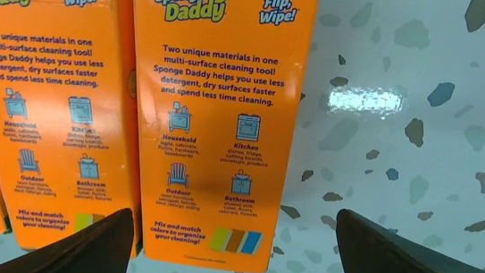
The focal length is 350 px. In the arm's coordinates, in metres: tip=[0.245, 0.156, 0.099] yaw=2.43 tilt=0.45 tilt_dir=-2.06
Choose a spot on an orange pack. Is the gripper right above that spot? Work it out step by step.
Orange pack: pixel (225, 23)
Where the gripper would land: (239, 193)
Error right in the image: about -0.006 m
Error up in the image: about 0.076 m
Image right, in the arm's axes = (cos(yaw), sin(yaw)) = (cos(2.43), sin(2.43)) = (-0.757, 0.653)
Image up, in the arm's axes = (-sin(yaw), cos(yaw)) = (-0.653, -0.757)
Move = error right * image right + error up * image up = -0.006 * (-0.757, 0.653) + 0.076 * (-0.653, -0.757) = (-0.045, -0.061) m
New position = tip + move = (0.245, 0.156) + (-0.045, -0.061) = (0.200, 0.095) m
Distance to move = sqrt((-0.045)^2 + (-0.061)^2) = 0.076 m
Lined up (within 0.02 m)? 0.076 >= 0.02, so no
